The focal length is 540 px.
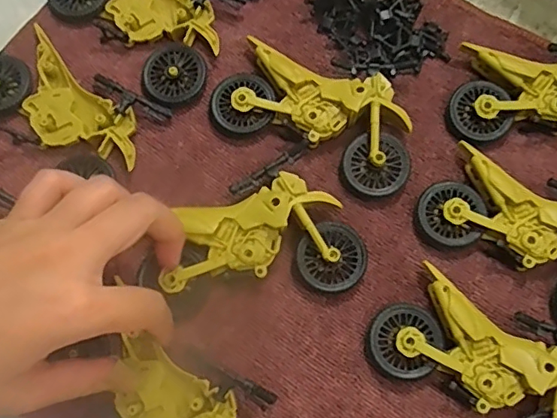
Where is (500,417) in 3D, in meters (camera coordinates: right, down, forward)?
(0.113, 0.106, 0.272)

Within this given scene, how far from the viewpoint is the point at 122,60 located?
0.32m

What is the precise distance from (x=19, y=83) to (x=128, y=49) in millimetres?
64

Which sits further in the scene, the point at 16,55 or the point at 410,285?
the point at 16,55

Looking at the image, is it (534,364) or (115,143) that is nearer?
(534,364)

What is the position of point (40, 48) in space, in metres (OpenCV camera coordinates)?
(-0.138, -0.093, 0.311)

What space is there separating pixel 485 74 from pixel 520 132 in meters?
0.04

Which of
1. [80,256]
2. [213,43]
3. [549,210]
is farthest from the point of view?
[213,43]

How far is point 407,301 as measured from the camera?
284 mm

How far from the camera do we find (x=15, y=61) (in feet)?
1.03

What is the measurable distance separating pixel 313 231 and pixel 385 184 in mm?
53

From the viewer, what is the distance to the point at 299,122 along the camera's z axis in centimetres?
30.0

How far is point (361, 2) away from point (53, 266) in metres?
0.23

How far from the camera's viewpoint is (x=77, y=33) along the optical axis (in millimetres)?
325

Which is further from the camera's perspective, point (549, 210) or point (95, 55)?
point (95, 55)

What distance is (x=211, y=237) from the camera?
0.910 feet

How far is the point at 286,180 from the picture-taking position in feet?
0.93

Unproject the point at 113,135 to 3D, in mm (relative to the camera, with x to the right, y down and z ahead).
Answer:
(-92, -41, 299)

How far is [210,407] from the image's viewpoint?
0.26m

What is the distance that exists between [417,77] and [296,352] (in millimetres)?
176

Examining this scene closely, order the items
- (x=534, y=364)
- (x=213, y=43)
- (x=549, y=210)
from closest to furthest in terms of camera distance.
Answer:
(x=534, y=364) → (x=549, y=210) → (x=213, y=43)

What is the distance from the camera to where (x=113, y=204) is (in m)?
0.24

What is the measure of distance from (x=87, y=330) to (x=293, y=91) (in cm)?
16.8
